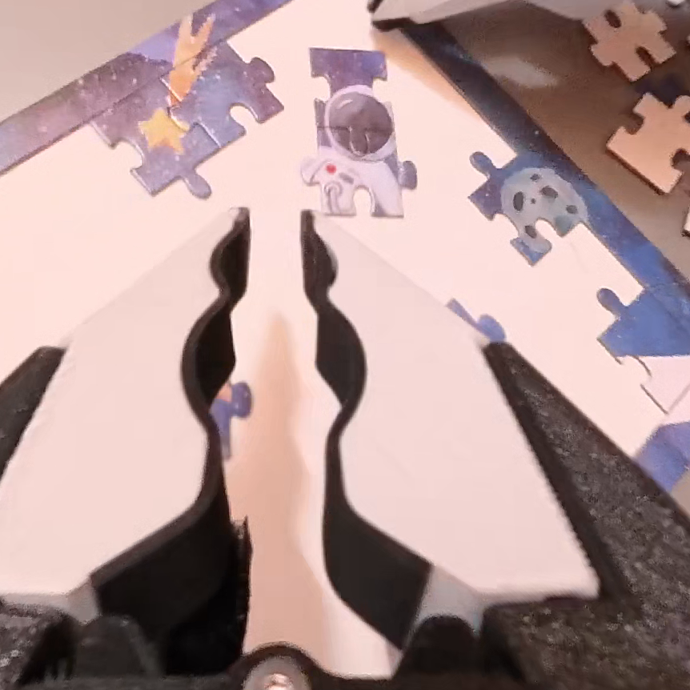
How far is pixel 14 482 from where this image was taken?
0.07 m

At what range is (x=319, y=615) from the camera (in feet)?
0.58

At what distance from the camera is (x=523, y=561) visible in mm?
71

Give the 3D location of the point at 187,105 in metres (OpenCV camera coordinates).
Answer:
(-0.052, -0.078, 0.196)

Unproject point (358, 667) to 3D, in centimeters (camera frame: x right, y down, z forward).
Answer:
(0.2, 8.2, 17.8)

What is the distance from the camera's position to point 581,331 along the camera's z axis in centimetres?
21.8

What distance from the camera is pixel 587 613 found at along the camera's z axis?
67 millimetres

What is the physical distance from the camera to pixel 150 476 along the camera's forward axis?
0.07 meters

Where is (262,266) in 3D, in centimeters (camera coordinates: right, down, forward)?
(-2.6, -2.5, 19.3)

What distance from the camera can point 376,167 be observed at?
210 millimetres

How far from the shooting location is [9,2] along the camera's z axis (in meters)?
0.19

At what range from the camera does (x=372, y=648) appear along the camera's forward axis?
0.18m
